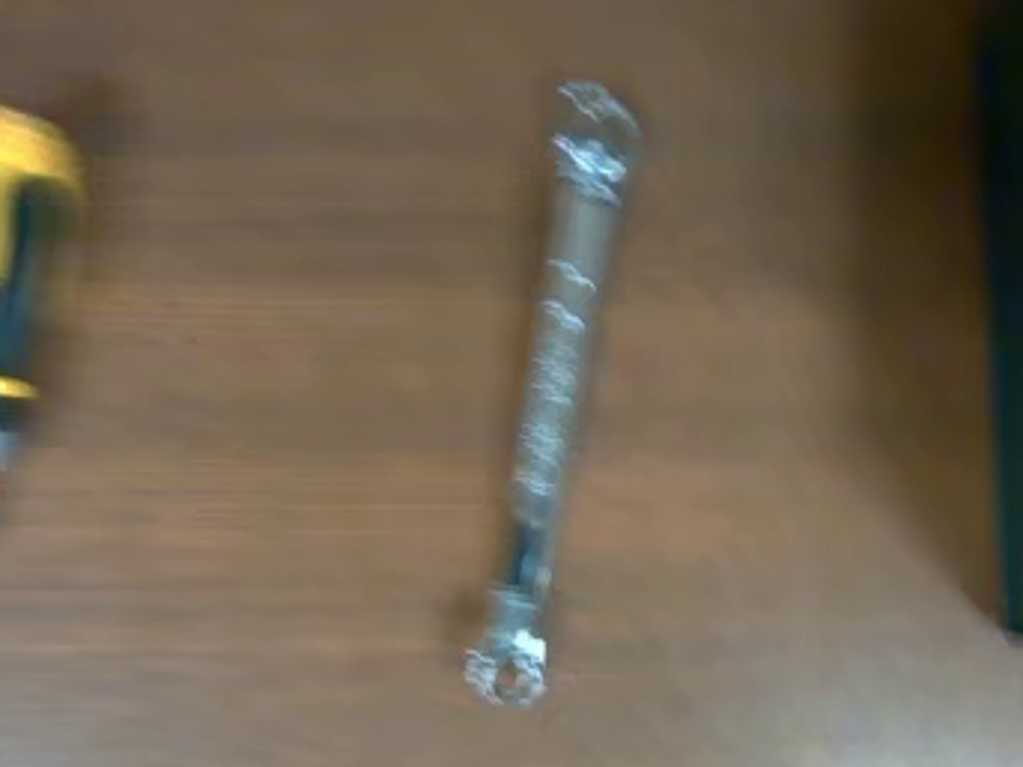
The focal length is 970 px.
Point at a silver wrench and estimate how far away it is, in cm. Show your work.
Location: (595, 138)
Opposite edges: (497, 703), (604, 91)
Span in pixels = √((604 - 497)² + (703 - 91)²) = 621 px
Actual span ≈ 17.4 cm
Distance = focal length × actual span / span in pixels = 970 × 17.4 / 621 = 27.2 cm
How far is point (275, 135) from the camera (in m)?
0.259
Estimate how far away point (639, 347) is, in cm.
27.5
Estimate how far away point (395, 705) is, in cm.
26.4
